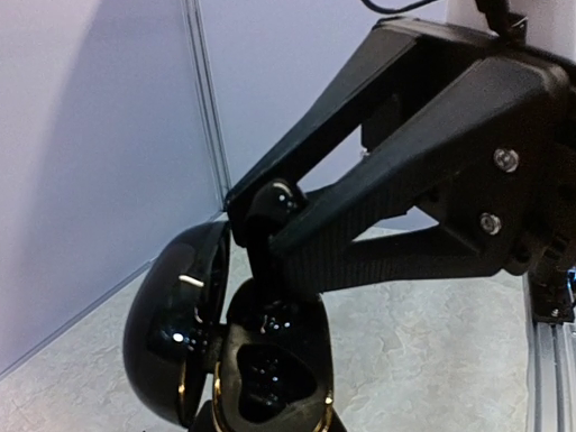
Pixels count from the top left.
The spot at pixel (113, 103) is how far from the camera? 0.685 m from the camera.
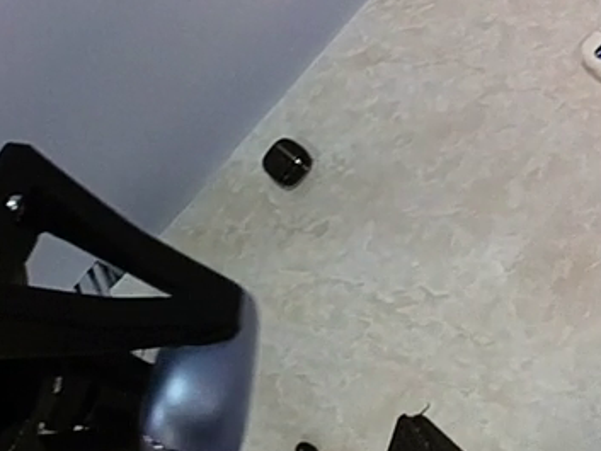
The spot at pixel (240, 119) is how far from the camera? 0.717 m from the camera.
